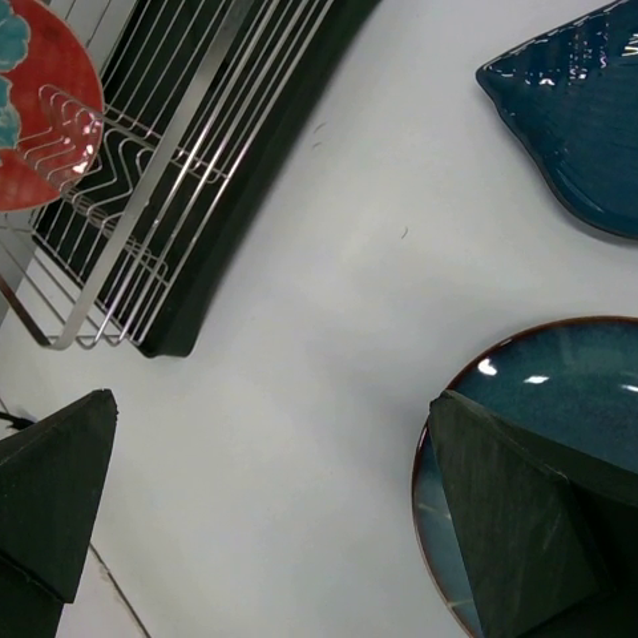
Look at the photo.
Q: Does the photo show a leaf plate?
A: yes
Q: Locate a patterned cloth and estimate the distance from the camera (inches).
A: I don't see any patterned cloth in this image.
